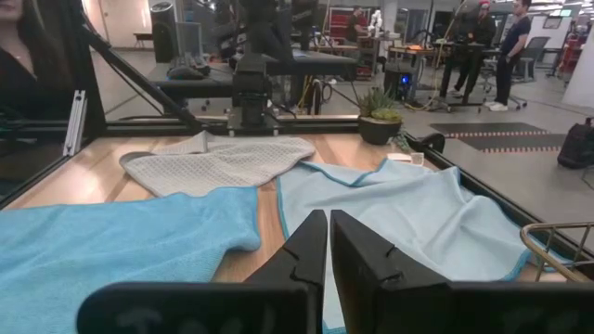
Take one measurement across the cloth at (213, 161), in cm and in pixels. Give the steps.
True span ~ 34.5 cm
Endpoints: (131, 176), (310, 144)
Span in pixels = sqrt((310 - 131)**2 + (176 - 144)**2) = 182 px
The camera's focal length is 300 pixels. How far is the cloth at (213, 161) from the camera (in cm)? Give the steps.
Depth = focal length * true span / span in pixels = 300 * 34.5 / 182 = 56.9 cm
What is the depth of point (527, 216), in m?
0.417
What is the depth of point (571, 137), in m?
2.842
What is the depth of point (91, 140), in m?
0.676
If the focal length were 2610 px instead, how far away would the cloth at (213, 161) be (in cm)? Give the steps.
Depth = focal length * true span / span in pixels = 2610 * 34.5 / 182 = 494.8 cm
